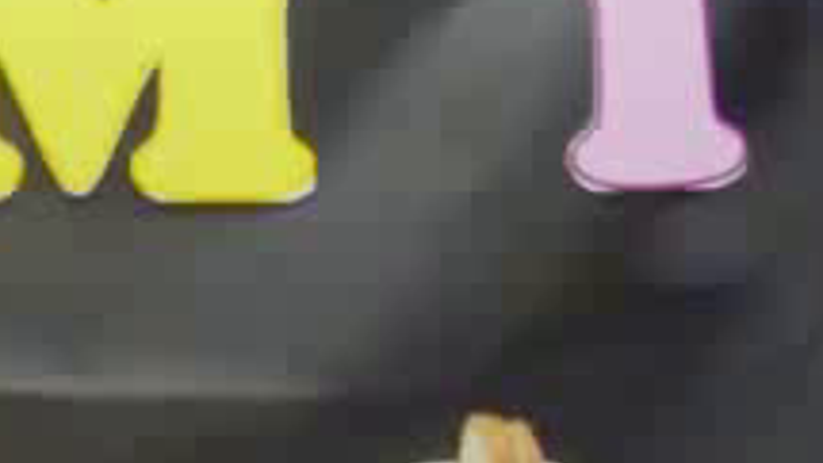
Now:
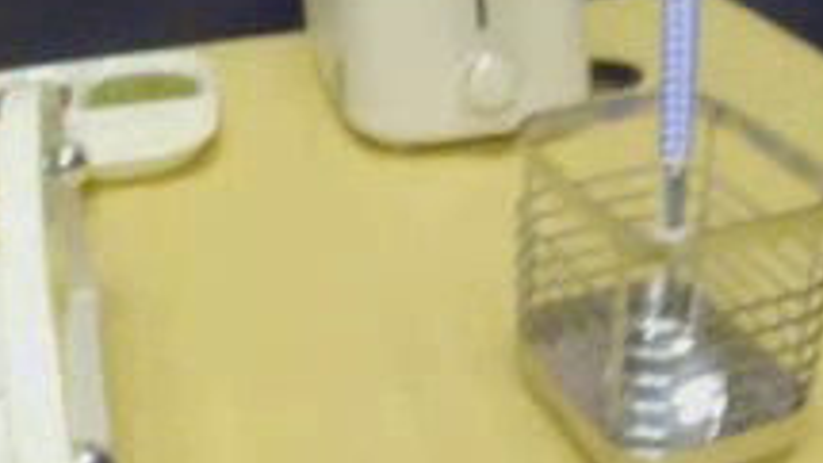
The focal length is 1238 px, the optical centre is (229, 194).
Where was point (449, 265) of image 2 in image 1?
out of view
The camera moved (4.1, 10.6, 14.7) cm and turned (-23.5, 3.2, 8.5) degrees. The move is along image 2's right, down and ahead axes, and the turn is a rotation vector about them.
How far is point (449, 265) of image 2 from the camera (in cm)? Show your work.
Same point in image 1: out of view, so can't triangulate
Depth ≈ 52.0 cm
